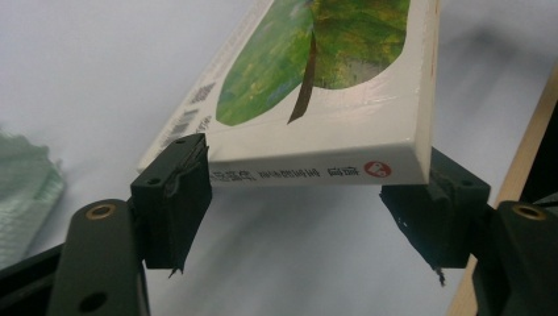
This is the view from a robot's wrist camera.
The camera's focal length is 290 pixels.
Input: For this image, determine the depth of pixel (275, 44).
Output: Roughly 144 mm.
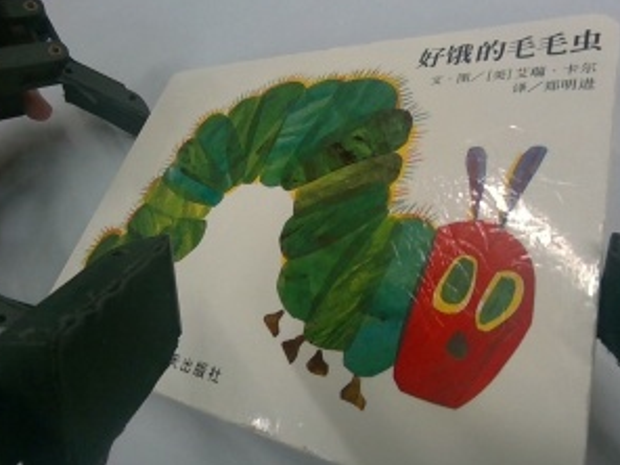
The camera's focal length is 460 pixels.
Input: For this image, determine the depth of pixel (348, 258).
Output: Roughly 114 mm.
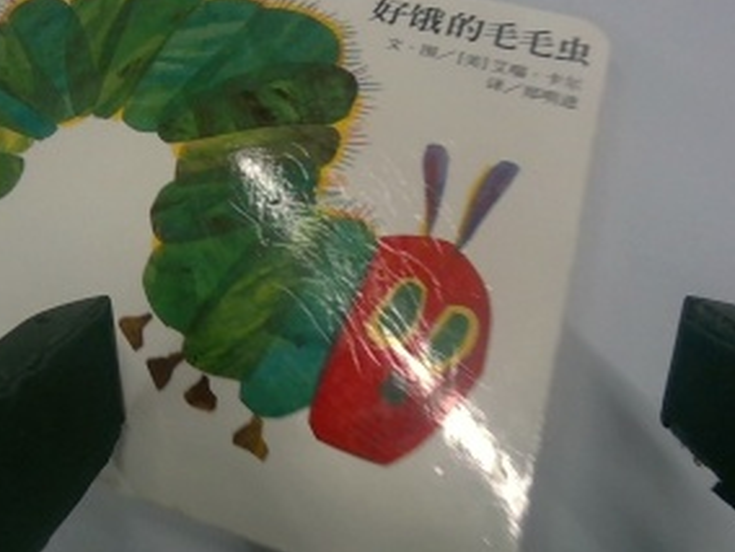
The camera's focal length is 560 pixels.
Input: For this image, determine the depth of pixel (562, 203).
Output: Roughly 116 mm.
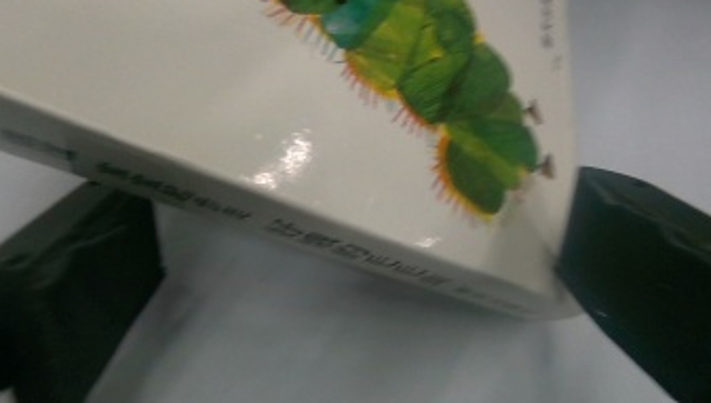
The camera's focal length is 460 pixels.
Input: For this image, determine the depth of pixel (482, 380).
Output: Roughly 107 mm.
